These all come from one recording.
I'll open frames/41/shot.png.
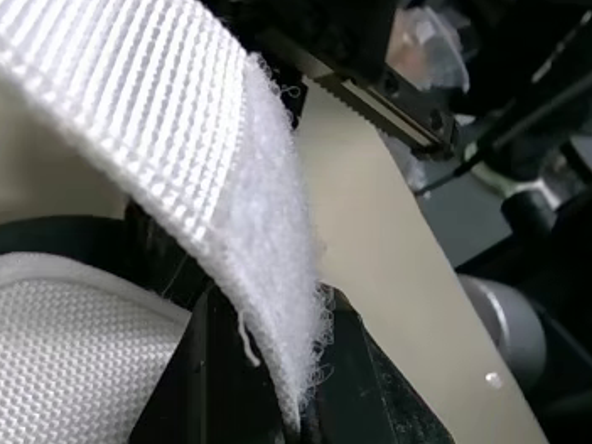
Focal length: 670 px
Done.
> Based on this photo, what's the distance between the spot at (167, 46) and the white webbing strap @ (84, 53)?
0.9 cm
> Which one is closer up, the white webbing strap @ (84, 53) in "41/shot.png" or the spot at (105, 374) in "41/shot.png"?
The white webbing strap @ (84, 53) in "41/shot.png"
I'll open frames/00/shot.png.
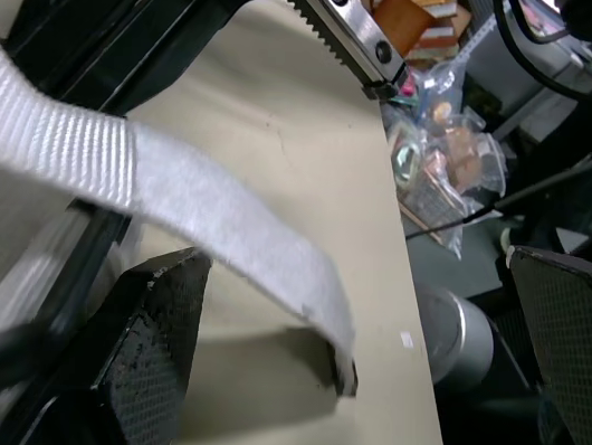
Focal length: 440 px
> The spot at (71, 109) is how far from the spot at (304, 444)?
9.6 cm
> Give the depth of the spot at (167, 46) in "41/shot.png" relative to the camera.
6.3 cm
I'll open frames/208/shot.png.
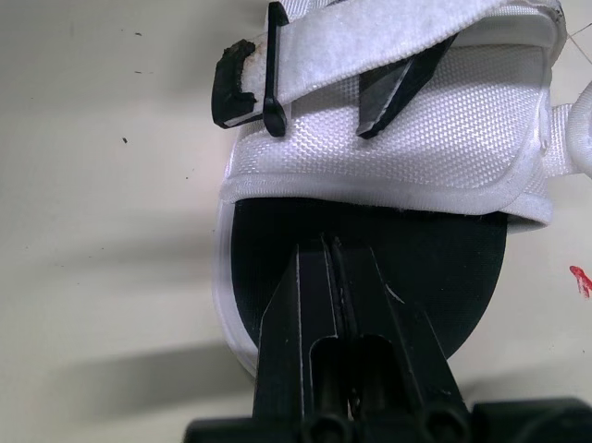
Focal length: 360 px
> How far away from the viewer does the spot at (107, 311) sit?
9.8 cm
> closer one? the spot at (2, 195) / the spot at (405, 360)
The spot at (405, 360)
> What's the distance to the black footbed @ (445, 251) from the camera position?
11.2 cm
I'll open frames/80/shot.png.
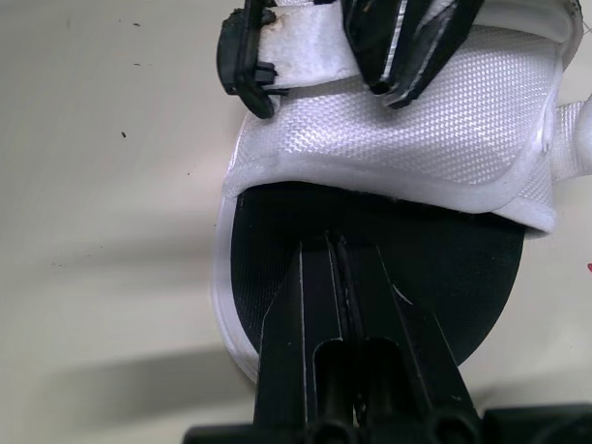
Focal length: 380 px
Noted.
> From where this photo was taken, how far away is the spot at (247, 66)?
8.3 cm
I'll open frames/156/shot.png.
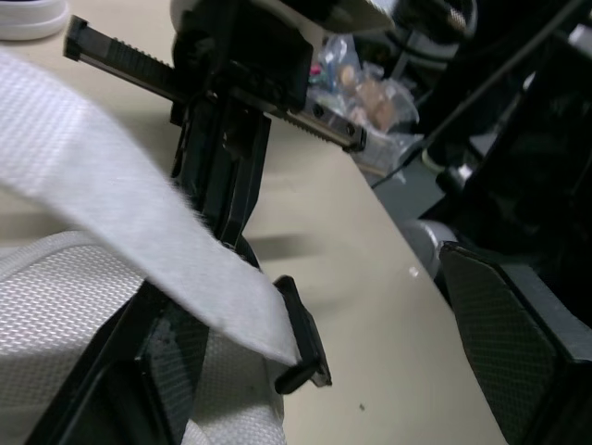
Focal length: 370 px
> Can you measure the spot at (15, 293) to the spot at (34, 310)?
0.7 cm
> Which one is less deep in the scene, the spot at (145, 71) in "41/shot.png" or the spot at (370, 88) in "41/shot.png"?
The spot at (145, 71) in "41/shot.png"
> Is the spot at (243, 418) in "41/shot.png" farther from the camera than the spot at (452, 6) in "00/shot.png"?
No
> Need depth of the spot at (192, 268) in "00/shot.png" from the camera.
9.0 cm
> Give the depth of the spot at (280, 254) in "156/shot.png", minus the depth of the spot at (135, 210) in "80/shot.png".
7.4 cm
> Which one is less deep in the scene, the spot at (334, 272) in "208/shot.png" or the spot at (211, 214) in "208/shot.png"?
The spot at (334, 272) in "208/shot.png"
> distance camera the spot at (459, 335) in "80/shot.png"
10.9 cm
